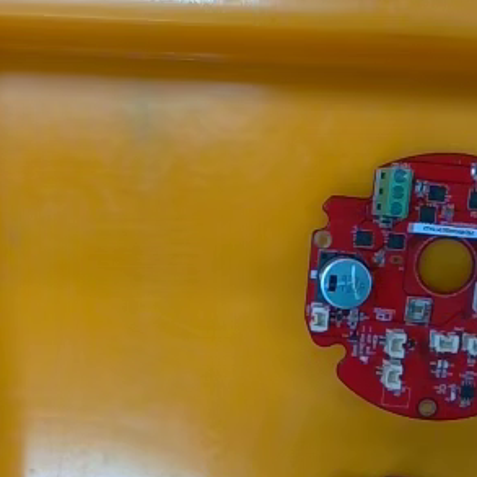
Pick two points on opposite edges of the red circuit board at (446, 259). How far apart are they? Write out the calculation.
Real span: about 9.0 cm
Endpoints: (429, 417), (458, 154)
Span in the image = sqrt((458 - 429)^2 + (417 - 154)^2) = 265 px
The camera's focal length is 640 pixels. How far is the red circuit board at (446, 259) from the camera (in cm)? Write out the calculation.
Distance = focal length * real span / span in the image = 640 * 9.0 / 265 = 21.7 cm
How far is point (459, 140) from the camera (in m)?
0.210
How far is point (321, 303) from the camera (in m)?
0.216
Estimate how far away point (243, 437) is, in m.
0.248
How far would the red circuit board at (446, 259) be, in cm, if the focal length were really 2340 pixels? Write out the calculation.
Distance = focal length * real span / span in the image = 2340 * 9.0 / 265 = 79.5 cm
